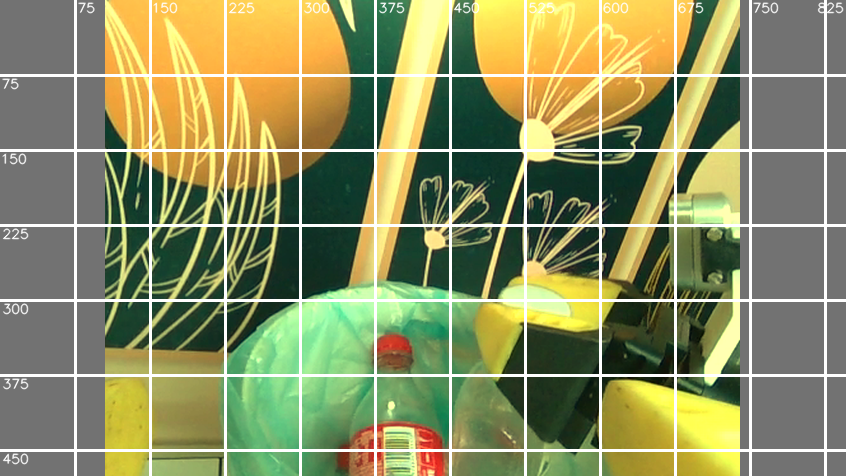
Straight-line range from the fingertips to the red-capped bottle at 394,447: 239 mm.
